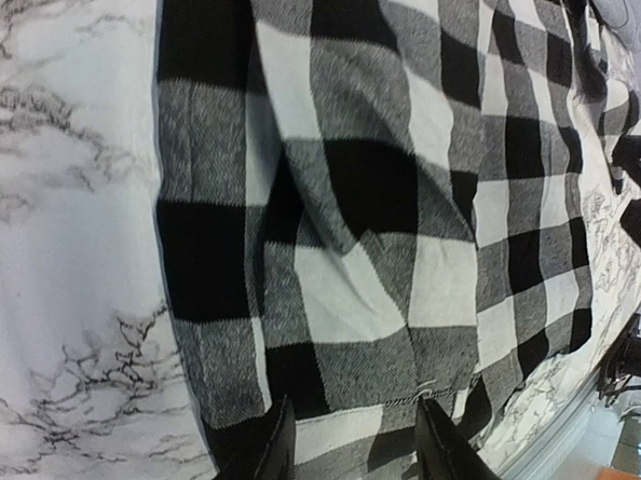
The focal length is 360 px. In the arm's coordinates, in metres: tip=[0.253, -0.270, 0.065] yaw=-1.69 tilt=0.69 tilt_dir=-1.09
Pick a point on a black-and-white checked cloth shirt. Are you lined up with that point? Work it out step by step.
Black-and-white checked cloth shirt: at (372, 229)
Spot straight below the gripper: (298, 371)
Offset right in the image ≈ 0.032 m
Offset up in the image ≈ 0.050 m
Image right, in the arm's axes = (cos(yaw), sin(yaw)) = (cos(-1.69), sin(-1.69)) = (-0.119, -0.993)
Image up, in the arm's axes = (-sin(yaw), cos(yaw)) = (0.993, -0.119)
Move = offset right × image right + offset up × image up = 0.032 × (-0.119, -0.993) + 0.050 × (0.993, -0.119) = (0.046, -0.038) m
Target = tip + move = (0.253, -0.270) + (0.046, -0.038) = (0.299, -0.308) m
Length of the move = √(0.046² + (-0.038)²) = 0.060 m
Lined up (within 0.02 m)? 0.060 ≥ 0.02, so no
